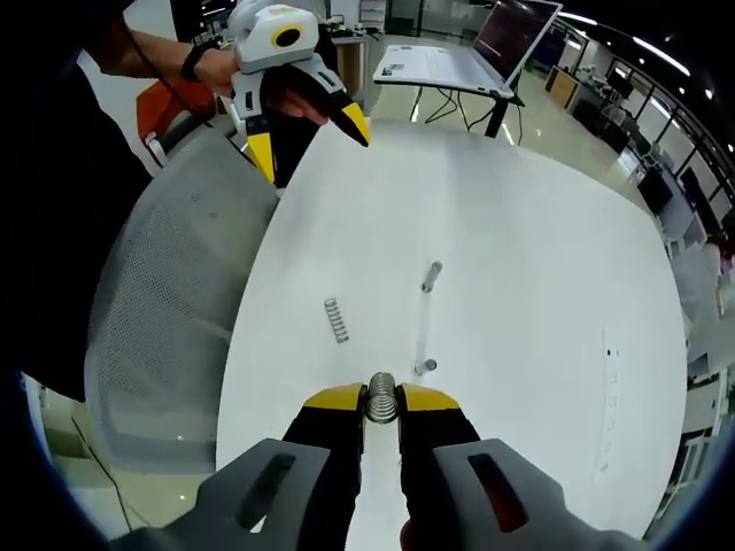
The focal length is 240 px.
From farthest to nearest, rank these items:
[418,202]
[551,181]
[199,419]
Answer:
[551,181] > [418,202] > [199,419]

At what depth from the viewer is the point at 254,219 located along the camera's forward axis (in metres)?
0.327

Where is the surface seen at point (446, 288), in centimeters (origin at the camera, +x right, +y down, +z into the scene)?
(8.7, 1.0, 29.9)

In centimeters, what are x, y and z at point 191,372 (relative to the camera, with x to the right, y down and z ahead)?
(-25.0, 12.4, 24.0)

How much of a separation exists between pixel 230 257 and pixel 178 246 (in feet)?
0.272

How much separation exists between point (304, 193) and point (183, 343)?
29.2cm

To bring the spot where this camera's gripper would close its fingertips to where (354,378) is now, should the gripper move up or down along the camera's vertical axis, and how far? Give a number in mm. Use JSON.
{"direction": "down", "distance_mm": 46}

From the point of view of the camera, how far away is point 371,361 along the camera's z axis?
261mm

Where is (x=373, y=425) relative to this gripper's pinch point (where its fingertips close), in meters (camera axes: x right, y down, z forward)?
(-0.007, 0.095, 0.106)

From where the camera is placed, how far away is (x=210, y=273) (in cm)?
28.2

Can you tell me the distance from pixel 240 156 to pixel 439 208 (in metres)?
0.310

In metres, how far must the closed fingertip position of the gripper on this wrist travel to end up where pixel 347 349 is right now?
0.146

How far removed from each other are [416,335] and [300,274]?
0.163 meters

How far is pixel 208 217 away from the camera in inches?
10.44

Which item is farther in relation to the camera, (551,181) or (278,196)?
(551,181)

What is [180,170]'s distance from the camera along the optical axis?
208 millimetres

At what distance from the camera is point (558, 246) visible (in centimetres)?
33.7

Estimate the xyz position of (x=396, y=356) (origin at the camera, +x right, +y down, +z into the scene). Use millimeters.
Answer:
(22, 85, 264)

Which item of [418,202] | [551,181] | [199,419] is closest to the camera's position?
[199,419]

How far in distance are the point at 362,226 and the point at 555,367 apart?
0.341 meters

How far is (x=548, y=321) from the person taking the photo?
28.1 centimetres

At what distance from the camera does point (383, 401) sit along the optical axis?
4.05 inches

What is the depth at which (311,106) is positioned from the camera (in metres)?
0.205

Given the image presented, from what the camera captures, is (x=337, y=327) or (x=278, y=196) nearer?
(x=337, y=327)

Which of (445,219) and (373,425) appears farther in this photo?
(445,219)

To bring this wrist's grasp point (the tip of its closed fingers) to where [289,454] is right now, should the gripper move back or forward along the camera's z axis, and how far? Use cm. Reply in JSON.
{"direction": "back", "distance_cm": 7.4}
